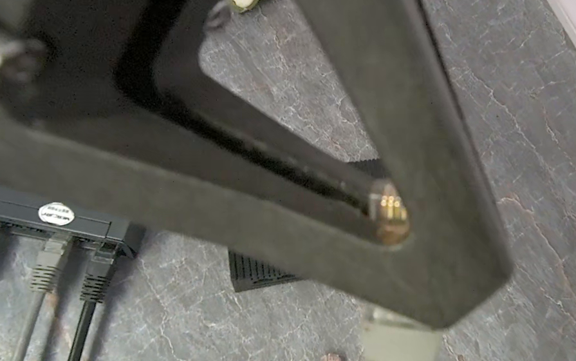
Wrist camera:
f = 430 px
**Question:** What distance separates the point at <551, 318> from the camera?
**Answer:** about 27.7cm

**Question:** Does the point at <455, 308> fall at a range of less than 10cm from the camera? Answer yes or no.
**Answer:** yes

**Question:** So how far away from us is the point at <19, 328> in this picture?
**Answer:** about 28.8cm

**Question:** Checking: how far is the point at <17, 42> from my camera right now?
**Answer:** about 5.3cm

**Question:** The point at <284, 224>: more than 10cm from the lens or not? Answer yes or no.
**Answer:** no

